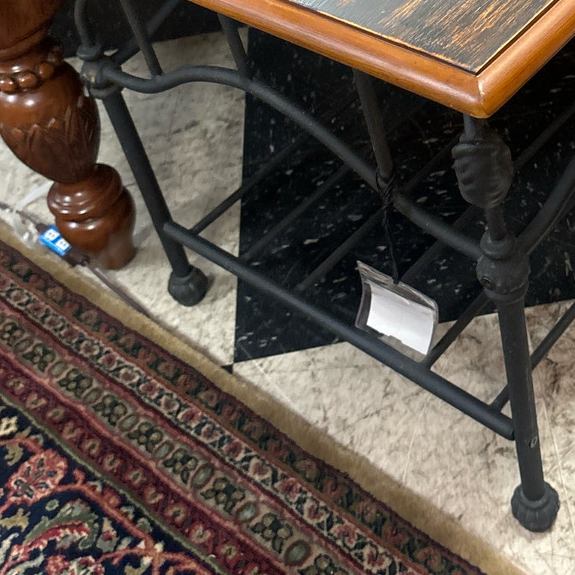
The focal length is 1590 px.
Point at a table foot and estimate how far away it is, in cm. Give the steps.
Pixel: (97, 217)
Opposite edges: (78, 181), (121, 269)
Span in the image = √((121 − 78)² + (269 − 181)²) = 98 px
Physical span ≈ 11.7 cm
Depth = focal length × physical span ÷ span in the image = 1590 × 11.7 ÷ 98 = 189.8 cm
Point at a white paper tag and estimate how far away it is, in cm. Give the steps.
Pixel: (397, 311)
Opposite edges: (357, 272), (432, 342)
Span in the image = √((432 − 357)² + (342 − 272)²) = 103 px
Physical span ≈ 10.0 cm
Depth = focal length × physical span ÷ span in the image = 1590 × 10.0 ÷ 103 = 154.4 cm
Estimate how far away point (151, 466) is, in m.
1.704
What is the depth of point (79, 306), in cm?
190.6
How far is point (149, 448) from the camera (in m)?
1.722
